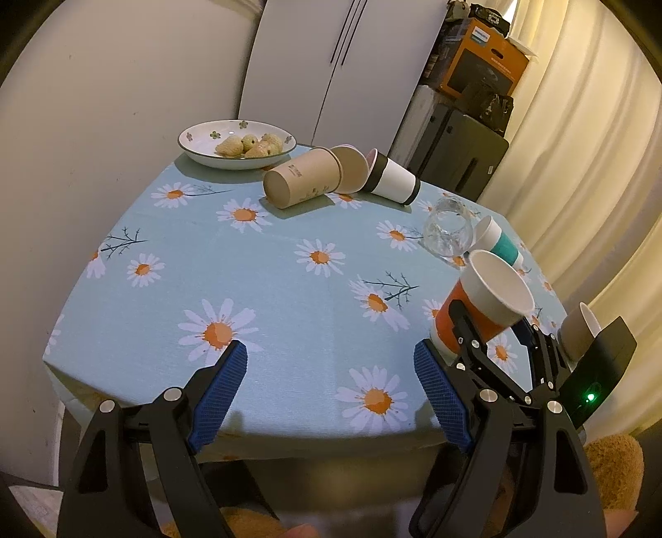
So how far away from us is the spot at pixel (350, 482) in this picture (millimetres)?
441
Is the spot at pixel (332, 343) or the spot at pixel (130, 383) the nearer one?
spot at pixel (130, 383)
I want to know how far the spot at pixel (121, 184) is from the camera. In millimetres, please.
474
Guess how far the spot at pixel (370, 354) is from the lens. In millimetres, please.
208
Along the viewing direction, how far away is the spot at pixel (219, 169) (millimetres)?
337
